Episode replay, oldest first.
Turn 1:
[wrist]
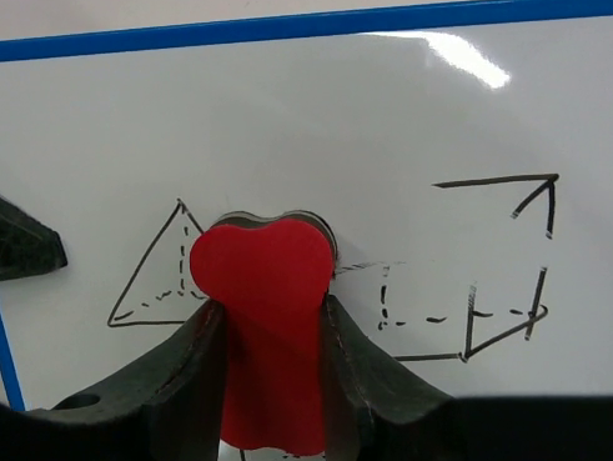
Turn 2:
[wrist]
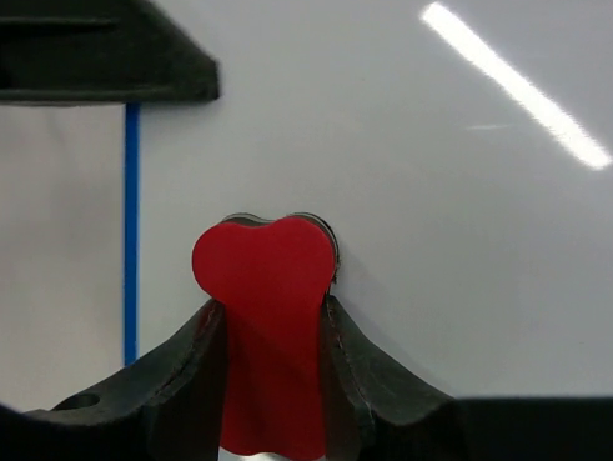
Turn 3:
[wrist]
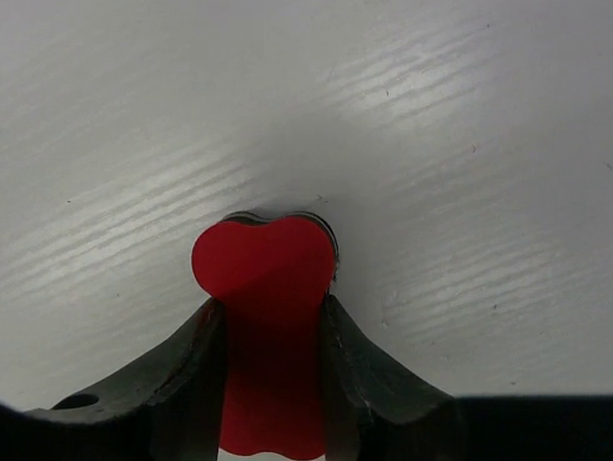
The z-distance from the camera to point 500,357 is 0.152 meters.
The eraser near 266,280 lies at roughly 0.132 meters from the camera.
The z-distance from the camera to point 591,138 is 0.141 meters.
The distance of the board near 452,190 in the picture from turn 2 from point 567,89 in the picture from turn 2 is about 0.038 meters.
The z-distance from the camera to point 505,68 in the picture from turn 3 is 0.140 meters.
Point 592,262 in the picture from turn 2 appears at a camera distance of 0.132 meters.
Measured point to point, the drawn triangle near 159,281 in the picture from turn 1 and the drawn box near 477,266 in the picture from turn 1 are 0.102 meters apart.
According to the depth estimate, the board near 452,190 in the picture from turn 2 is 0.140 meters from the camera.
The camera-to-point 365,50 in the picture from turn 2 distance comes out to 0.147 meters.
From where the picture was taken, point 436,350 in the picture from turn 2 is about 0.149 meters away.
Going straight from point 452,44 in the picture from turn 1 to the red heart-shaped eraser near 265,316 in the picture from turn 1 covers 0.090 meters.
